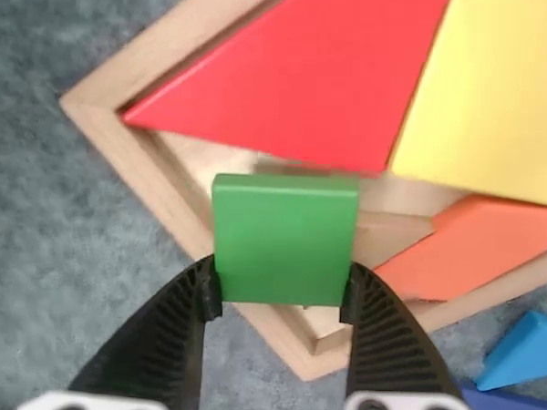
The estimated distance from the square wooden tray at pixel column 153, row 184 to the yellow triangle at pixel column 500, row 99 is 0.09 metres.
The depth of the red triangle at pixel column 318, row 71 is 0.10 metres.
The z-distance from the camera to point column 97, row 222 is 0.13 metres.
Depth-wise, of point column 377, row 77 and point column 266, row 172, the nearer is point column 377, row 77.
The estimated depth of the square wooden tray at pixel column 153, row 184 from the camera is 0.11 metres.
